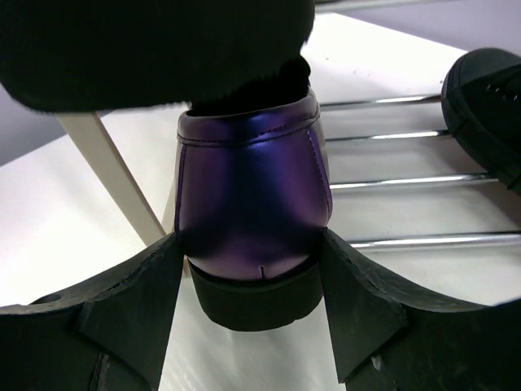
Input: Quick one: is the shoe at column 254, row 203 under 100 mm wide? Answer yes or no.
Output: yes
